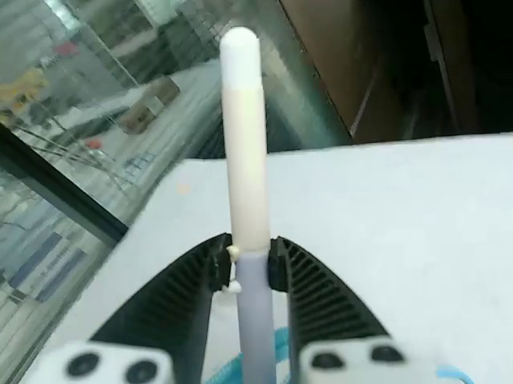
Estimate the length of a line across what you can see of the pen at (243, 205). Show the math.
True size ≈ 1.3 cm
Opposite edges: (230, 206), (267, 204)
Apparent size = sqrt((267 - 230)^2 + (206 - 204)^2) = 37 px
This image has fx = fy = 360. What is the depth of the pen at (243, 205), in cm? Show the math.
Distance from the camera = focal length * true size / apparent size = 360 * 1.3 / 37 = 12.6 cm
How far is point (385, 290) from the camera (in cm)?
34.5
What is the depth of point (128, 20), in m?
0.73
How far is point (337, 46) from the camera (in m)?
1.22
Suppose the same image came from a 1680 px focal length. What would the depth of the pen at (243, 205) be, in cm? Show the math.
Distance from the camera = focal length * true size / apparent size = 1680 * 1.3 / 37 = 59.0 cm
